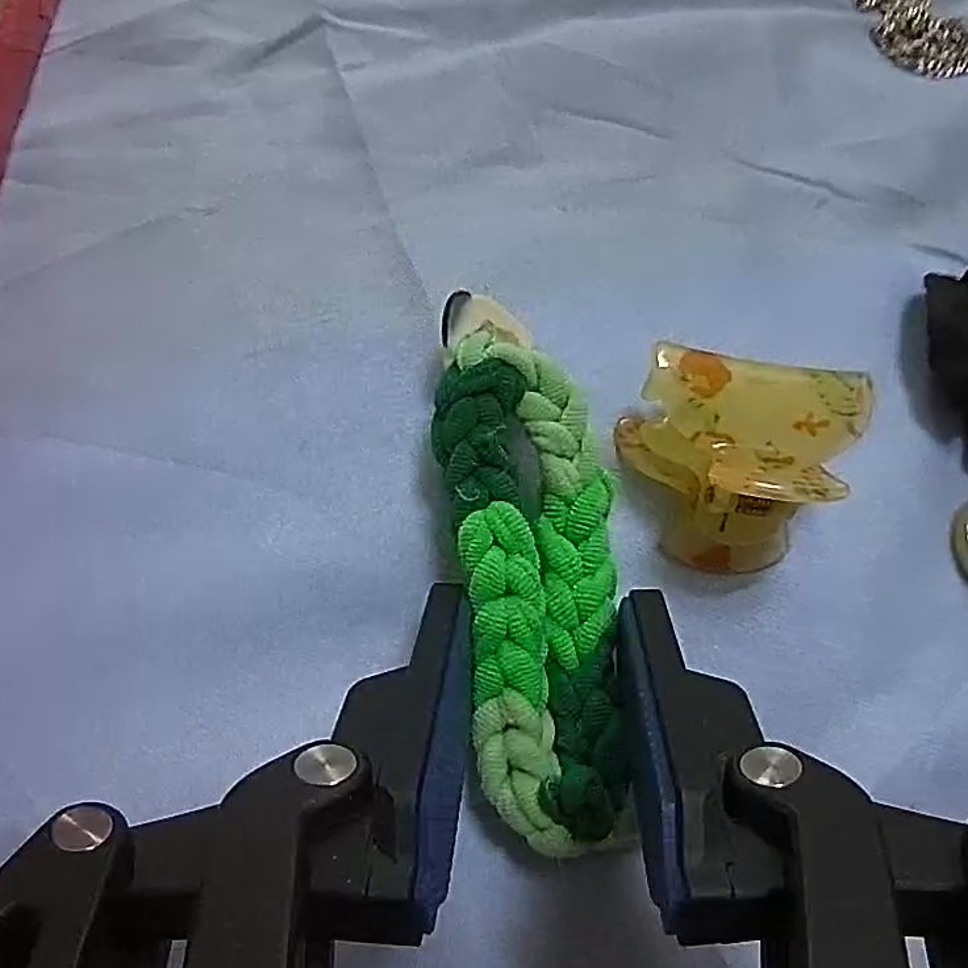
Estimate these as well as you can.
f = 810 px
The real-world width of the green braid is close to 23 millimetres.
In this image, the depth of the green braid is roughly 113 millimetres.
